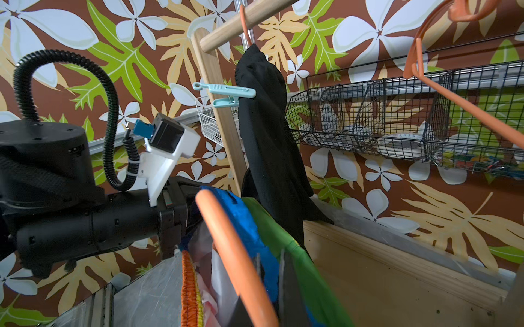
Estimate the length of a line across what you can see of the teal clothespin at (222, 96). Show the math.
Physical span: about 2.8 cm
Opposite edges: (222, 107), (224, 84)
Span in the image = sqrt((224 - 222)^2 + (107 - 84)^2) = 23 px
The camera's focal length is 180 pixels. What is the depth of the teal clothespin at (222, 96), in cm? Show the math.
Depth = focal length * physical span / span in the image = 180 * 2.8 / 23 = 21.9 cm
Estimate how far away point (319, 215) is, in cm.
53.0
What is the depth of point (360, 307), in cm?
39.0
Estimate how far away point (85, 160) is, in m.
0.167
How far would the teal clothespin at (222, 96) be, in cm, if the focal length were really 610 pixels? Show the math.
Depth = focal length * physical span / span in the image = 610 * 2.8 / 23 = 74.3 cm
